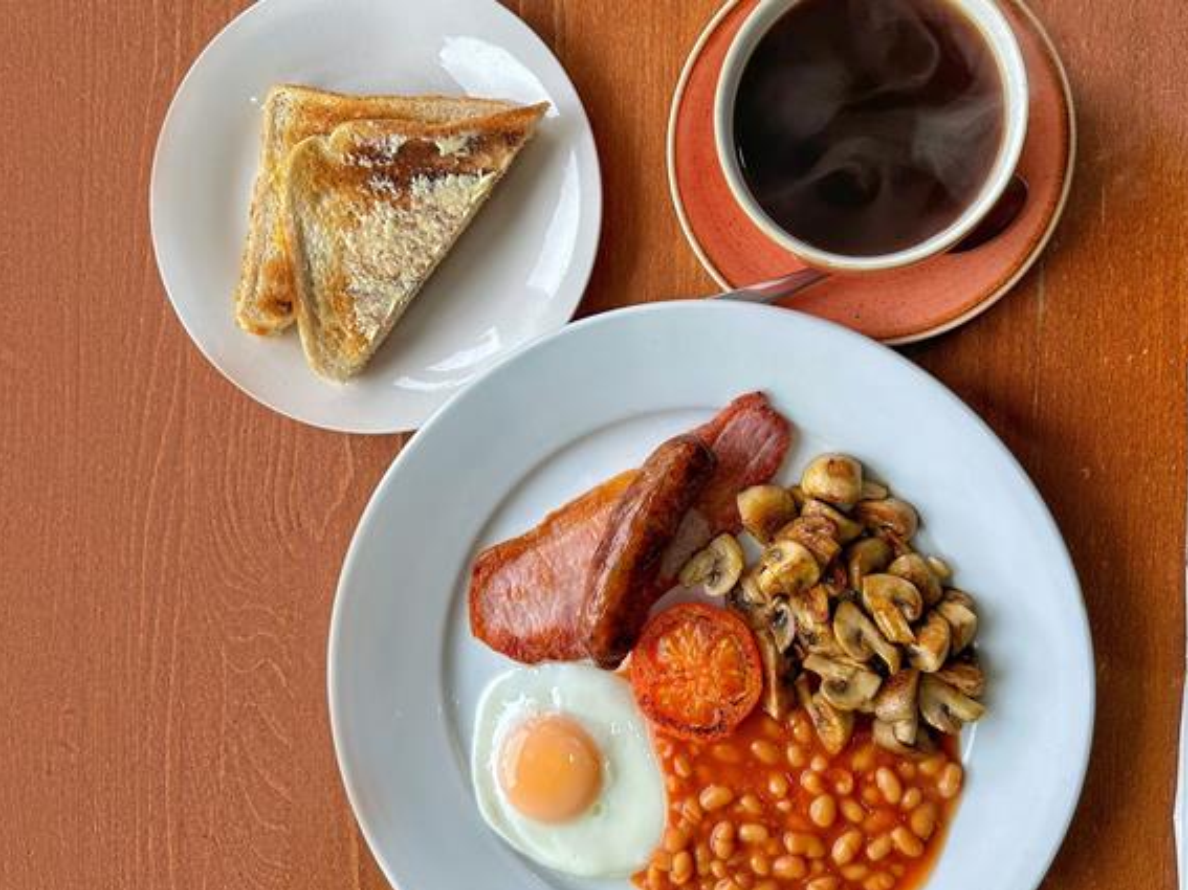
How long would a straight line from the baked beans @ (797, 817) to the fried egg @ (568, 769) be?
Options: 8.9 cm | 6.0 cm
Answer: 8.9 cm
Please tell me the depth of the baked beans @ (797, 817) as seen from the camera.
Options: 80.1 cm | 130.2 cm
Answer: 80.1 cm
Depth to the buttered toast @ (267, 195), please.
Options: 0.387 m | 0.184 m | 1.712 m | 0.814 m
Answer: 0.814 m
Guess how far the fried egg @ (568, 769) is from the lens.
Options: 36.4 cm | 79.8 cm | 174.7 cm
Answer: 79.8 cm
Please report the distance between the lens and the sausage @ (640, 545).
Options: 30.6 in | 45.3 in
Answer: 30.6 in
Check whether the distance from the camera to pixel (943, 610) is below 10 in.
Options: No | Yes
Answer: No
